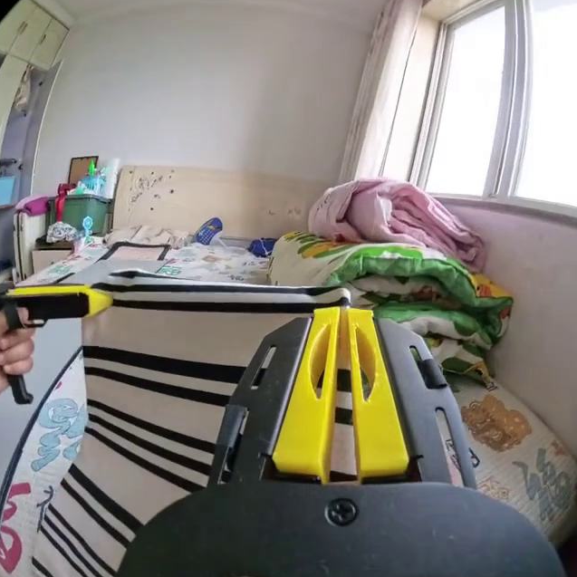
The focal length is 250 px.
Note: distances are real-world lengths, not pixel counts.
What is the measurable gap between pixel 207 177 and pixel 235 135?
2.065 ft

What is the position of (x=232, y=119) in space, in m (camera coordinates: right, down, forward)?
(-0.800, -2.133, 2.903)

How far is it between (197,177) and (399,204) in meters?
2.82

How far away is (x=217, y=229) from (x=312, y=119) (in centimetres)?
185.8

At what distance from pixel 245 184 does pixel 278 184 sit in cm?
41.3

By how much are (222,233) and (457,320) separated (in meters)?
2.96

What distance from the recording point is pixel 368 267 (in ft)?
2.31

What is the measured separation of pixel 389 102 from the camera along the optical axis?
1.69 meters

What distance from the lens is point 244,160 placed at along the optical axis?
3.08 metres

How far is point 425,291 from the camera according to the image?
0.74 m

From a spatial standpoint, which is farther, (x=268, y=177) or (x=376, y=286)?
(x=268, y=177)

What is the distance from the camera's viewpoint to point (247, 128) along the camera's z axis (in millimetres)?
2960

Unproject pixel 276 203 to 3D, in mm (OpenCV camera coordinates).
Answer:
(-179, -1100, 3272)

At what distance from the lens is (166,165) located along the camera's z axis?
9.658ft

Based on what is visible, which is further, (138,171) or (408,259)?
(138,171)

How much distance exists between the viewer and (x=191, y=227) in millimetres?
3110

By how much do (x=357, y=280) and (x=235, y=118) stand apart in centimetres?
318.3

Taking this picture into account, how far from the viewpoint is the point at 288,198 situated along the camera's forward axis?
10.758ft

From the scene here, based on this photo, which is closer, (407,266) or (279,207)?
(407,266)

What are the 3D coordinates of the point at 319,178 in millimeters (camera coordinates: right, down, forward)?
(361, -1466, 3259)

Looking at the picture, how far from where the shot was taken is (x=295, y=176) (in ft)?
10.54
